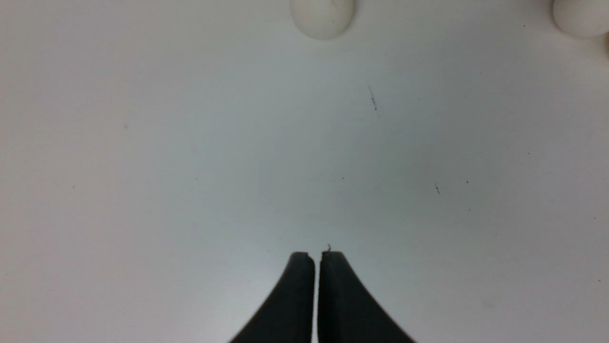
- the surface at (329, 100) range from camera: 286mm
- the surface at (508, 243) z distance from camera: 268mm
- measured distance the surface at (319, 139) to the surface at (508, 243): 135mm
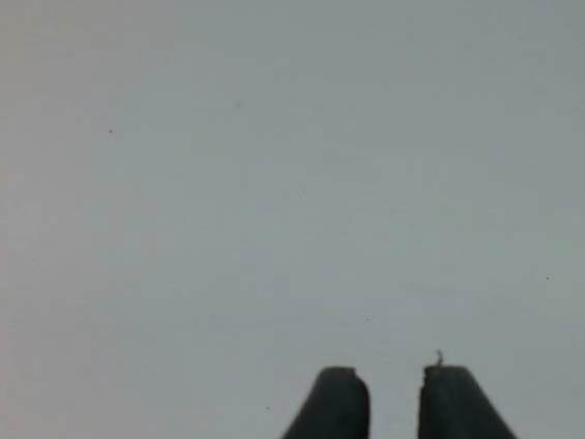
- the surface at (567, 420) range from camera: 283mm
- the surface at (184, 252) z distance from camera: 332mm
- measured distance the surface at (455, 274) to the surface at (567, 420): 67mm
